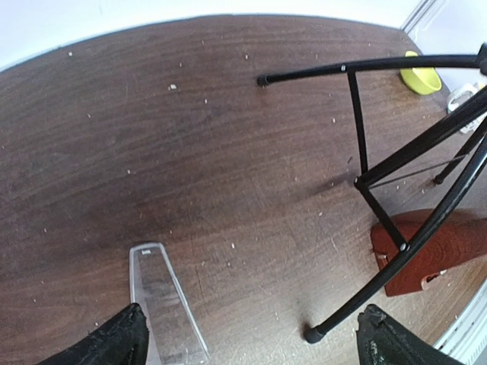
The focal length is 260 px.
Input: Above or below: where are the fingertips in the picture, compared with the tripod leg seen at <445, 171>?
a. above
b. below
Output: b
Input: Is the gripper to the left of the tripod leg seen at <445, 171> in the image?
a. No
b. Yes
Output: b
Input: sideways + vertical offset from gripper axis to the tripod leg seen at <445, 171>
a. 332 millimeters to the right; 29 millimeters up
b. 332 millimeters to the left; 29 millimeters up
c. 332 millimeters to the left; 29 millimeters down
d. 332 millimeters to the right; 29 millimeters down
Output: d
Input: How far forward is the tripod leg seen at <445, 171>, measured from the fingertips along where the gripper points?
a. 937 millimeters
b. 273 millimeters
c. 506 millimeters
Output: b
